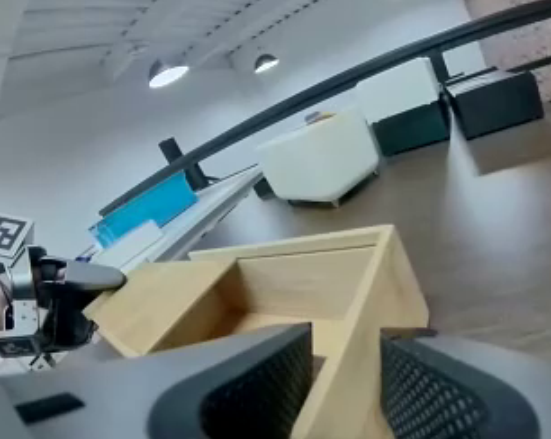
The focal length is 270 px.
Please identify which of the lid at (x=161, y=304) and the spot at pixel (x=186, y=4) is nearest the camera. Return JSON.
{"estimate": "lid at (x=161, y=304)"}
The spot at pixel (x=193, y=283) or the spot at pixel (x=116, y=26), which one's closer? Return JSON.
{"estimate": "spot at pixel (x=193, y=283)"}
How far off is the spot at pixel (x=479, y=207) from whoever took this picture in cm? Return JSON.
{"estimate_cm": 23.1}
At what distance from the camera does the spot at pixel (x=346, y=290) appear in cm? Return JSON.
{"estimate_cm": 19.6}
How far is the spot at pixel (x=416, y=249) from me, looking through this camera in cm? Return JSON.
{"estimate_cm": 24.2}
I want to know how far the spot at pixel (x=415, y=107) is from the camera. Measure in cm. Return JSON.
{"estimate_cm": 43.4}
